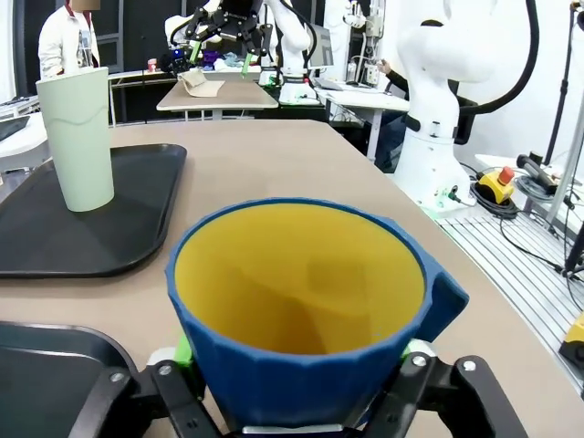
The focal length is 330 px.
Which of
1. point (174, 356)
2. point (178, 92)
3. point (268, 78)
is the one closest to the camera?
point (174, 356)

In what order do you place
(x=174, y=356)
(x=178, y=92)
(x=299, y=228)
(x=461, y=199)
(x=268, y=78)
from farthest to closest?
(x=268, y=78), (x=178, y=92), (x=461, y=199), (x=299, y=228), (x=174, y=356)

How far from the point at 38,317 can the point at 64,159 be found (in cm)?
18.4

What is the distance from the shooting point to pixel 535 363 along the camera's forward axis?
18.2cm

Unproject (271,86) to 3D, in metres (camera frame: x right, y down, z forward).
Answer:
(-0.138, -0.949, 2.135)

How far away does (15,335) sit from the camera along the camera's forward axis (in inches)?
6.48

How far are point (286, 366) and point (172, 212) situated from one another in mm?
313

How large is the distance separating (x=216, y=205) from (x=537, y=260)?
25.52 inches

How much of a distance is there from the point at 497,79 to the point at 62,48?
3.30m

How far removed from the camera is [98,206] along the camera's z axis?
1.125 feet

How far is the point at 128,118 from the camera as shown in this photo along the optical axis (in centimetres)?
388.9

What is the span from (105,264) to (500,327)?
1.099ft

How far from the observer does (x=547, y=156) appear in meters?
1.09

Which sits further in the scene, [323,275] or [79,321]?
[79,321]

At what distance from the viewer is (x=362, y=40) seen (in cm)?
428.1

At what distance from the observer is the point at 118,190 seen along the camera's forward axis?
0.38m

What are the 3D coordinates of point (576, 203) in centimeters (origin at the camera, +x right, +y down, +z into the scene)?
(83.6, -6.3, 70.9)

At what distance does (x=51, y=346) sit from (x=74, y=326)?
2.4 centimetres

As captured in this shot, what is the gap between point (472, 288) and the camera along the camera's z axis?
26.1 centimetres

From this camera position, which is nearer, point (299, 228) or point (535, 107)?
point (299, 228)

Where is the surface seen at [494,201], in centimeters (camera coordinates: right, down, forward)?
(53.6, -6.2, 76.1)

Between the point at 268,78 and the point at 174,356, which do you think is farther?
the point at 268,78

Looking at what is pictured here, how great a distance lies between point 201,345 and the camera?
0.08 metres
